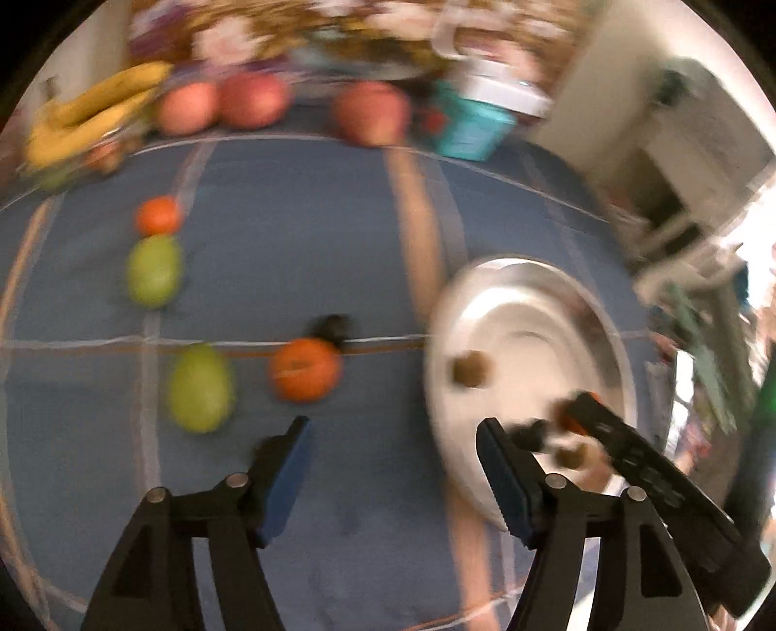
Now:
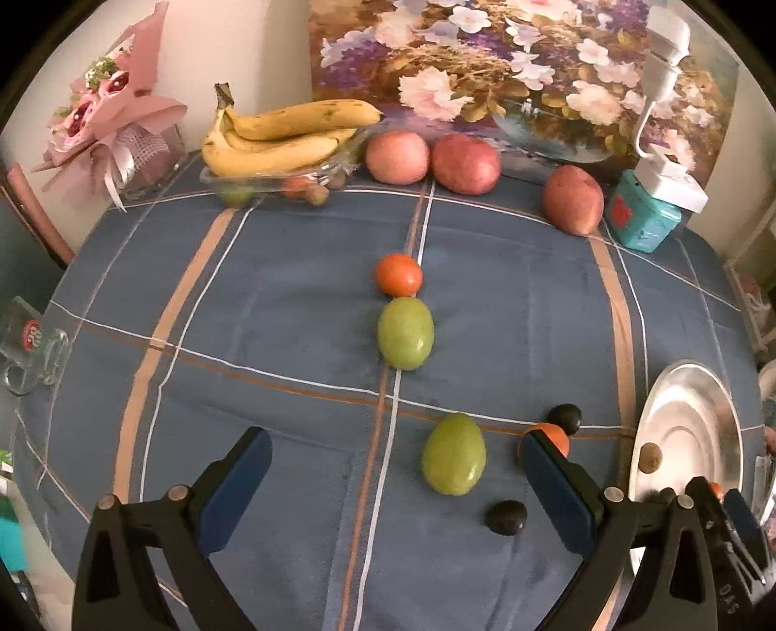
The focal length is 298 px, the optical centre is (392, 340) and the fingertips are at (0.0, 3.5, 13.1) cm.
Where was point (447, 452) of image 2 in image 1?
[178, 384]
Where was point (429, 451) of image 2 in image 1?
[172, 388]
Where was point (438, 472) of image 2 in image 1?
[184, 410]
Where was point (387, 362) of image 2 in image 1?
[136, 304]
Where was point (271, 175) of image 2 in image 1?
[73, 155]
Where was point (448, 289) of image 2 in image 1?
[214, 221]
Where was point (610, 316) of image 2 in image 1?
[403, 218]
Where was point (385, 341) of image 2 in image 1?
[129, 283]
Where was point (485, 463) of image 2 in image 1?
[234, 393]
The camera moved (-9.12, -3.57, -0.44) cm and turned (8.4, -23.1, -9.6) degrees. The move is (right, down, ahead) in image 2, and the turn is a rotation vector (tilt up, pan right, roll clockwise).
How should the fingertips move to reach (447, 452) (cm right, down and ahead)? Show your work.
Match in image 1: (178, 384)
Lens distortion: too large to triangulate
Depth ≈ 16.4 cm
Right of the camera ≈ 3.2 cm
Down from the camera ≈ 6.5 cm
From the fingertips = (right, down, depth) − fingertips = (3.2, 6.5, 16.4) − (0.0, 3.5, 13.1) = (3.2, 3.0, 3.3) cm
Between the fingers? no
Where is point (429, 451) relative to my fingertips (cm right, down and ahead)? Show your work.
Match in image 1: (172, 388)
Lens distortion: too large to triangulate
Depth ≈ 16.9 cm
Right of the camera ≈ 2.3 cm
Down from the camera ≈ 6.6 cm
From the fingertips = (right, down, depth) − fingertips = (2.3, 6.6, 16.9) − (0.0, 3.5, 13.1) = (2.3, 3.1, 3.8) cm
Between the fingers? no
